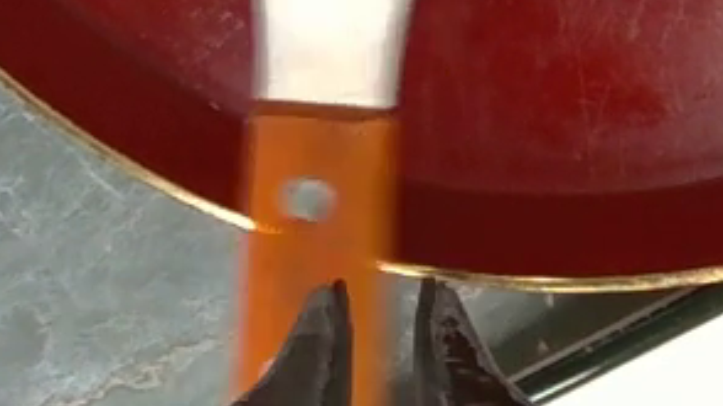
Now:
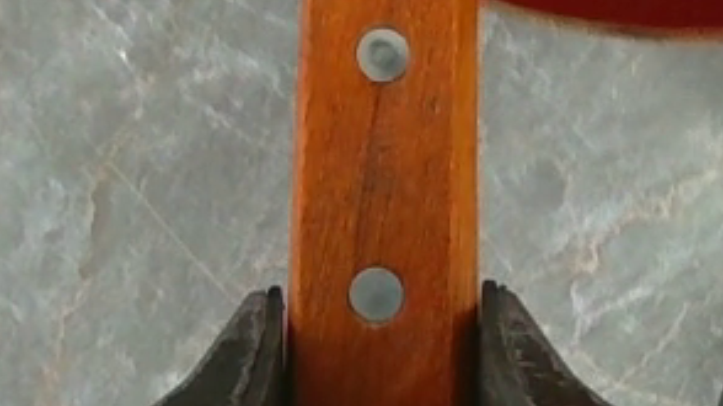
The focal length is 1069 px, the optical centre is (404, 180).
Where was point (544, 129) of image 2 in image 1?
[25, 276]
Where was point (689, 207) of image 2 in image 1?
[180, 378]
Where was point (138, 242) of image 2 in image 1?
out of view
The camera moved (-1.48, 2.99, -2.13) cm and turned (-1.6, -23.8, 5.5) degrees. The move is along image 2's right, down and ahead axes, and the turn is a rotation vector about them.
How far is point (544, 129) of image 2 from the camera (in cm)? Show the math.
In image 1: (25, 276)
Lens distortion: small
Without the rotation = (25, 276) rotated by (1.6, 23.8, -5.5) degrees = (492, 254)
Parallax in y = 254 - 129 = 125 px
Pixels from centre = 254 - 180 = 74 px
Depth = (focal length * move down - pixels from centre * move ahead) / parallax = (1069 * 2.99 - 74 * (-2.13)) / 125 = (3196.31 - (-157.62)) / 125 = 3353.93 / 125 = 26.8 cm
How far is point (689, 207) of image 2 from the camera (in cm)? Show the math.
In image 1: (180, 378)
Lens distortion: small
Without the rotation = (180, 378) rotated by (1.6, 23.8, -5.5) degrees = (649, 347)
Parallax in y = 347 - 207 = 140 px
Pixels from centre = 347 - 180 = 167 px
Depth = (focal length * move down - pixels from centre * move ahead) / parallax = (1069 * 2.99 - 167 * (-2.13)) / 140 = (3196.31 - (-355.71)) / 140 = 3552.02 / 140 = 25.4 cm
